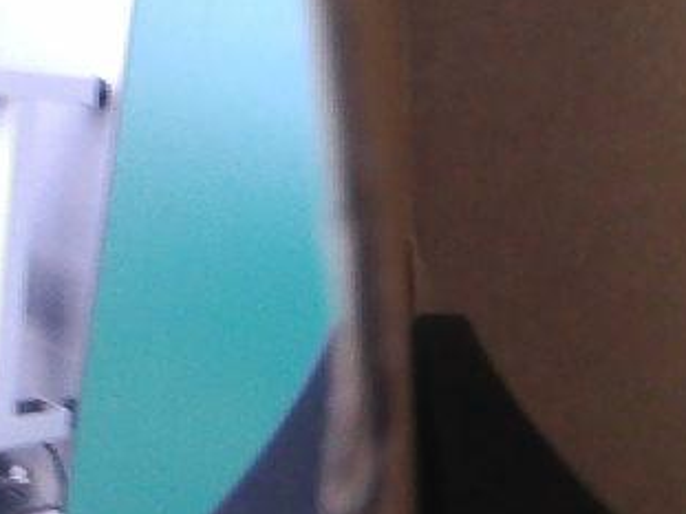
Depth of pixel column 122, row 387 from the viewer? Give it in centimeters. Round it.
48 cm
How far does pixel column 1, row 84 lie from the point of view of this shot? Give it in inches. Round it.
72 in
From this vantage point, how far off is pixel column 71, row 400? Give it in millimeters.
2071 mm
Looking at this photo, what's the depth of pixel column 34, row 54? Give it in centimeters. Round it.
203 cm
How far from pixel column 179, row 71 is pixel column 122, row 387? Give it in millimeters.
137 mm
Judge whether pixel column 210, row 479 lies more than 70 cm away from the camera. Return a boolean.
false
